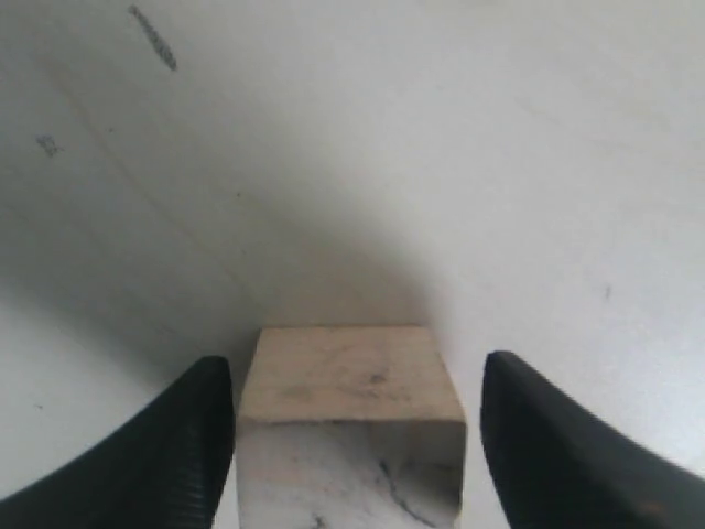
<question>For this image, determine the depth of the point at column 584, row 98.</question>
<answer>11.9 cm from the camera.</answer>
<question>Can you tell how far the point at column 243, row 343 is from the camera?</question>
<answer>Its depth is about 13.1 cm.</answer>
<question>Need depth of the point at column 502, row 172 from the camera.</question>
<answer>Maybe 12.2 cm.</answer>
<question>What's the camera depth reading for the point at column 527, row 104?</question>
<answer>Roughly 11.8 cm.</answer>
